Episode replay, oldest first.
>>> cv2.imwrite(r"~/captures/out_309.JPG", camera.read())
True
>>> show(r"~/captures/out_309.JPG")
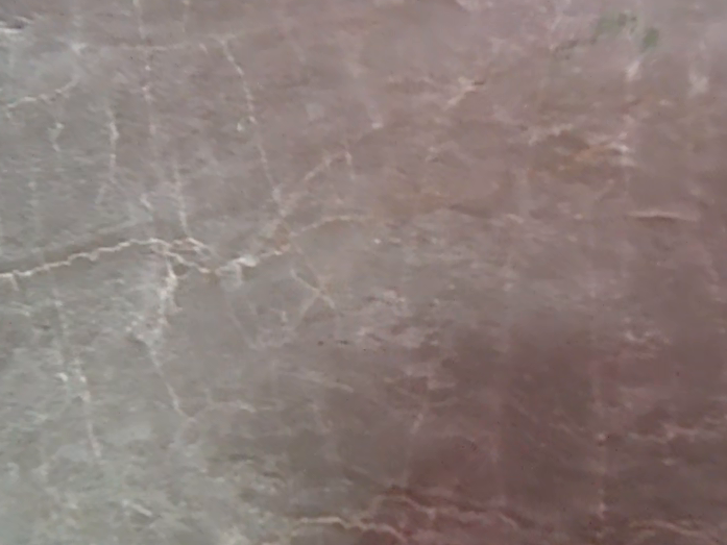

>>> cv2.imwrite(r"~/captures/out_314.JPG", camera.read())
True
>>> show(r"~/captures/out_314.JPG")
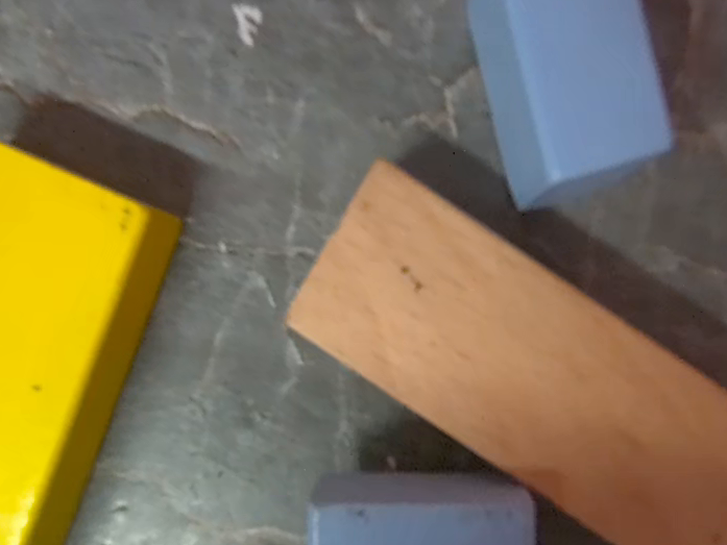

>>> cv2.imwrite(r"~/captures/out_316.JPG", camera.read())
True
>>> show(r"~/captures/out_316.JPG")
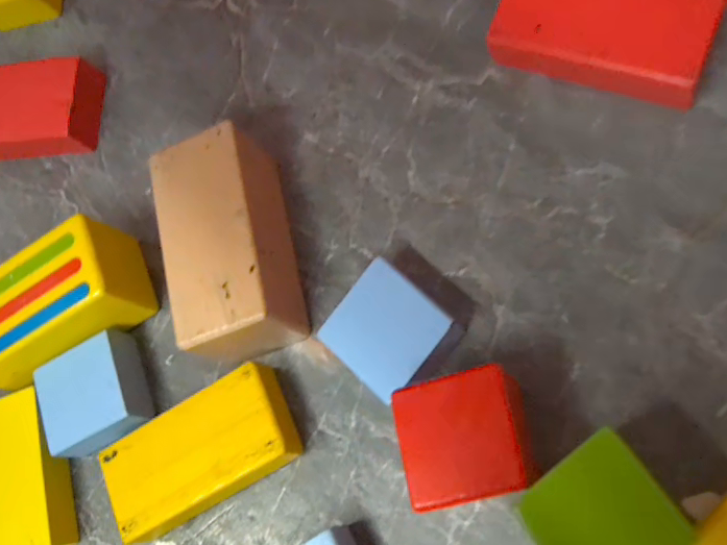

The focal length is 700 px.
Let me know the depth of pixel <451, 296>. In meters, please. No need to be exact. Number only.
0.21
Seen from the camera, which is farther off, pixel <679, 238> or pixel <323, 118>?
pixel <323, 118>
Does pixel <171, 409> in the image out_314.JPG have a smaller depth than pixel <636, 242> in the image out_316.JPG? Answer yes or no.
yes
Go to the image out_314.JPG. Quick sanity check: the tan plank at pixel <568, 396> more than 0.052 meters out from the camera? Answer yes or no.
yes
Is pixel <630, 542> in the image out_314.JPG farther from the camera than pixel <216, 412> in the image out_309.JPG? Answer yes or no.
no
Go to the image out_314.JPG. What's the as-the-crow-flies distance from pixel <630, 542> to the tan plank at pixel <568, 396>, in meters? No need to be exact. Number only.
0.02
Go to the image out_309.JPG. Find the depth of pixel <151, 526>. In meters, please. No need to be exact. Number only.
0.12
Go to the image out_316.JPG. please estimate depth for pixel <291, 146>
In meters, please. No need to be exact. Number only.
0.24
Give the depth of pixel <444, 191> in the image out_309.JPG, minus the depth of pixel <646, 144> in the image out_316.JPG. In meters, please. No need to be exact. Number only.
-0.07
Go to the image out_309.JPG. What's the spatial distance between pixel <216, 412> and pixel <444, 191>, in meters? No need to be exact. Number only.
0.05
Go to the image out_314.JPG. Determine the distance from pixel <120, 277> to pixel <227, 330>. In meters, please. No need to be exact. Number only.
0.02
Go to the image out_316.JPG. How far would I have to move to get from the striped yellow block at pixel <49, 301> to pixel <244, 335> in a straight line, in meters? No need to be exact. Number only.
0.07
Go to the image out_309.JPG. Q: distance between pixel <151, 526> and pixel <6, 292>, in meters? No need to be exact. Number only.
0.05
